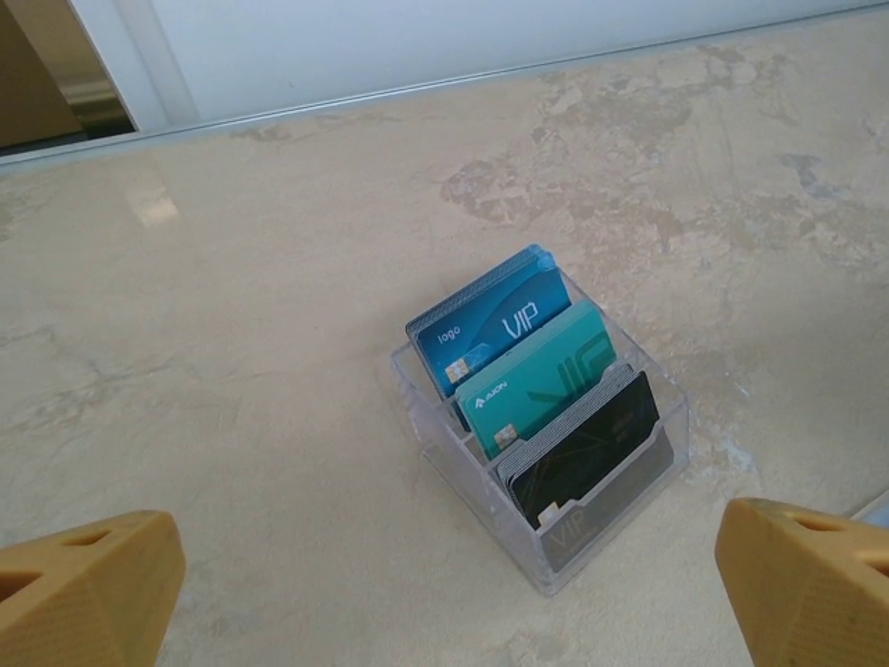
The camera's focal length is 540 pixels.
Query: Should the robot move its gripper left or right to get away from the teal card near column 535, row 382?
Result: left
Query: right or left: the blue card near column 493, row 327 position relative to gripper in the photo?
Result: right
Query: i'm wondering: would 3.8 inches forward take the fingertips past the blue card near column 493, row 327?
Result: no
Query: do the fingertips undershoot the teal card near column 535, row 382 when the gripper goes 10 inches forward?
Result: no
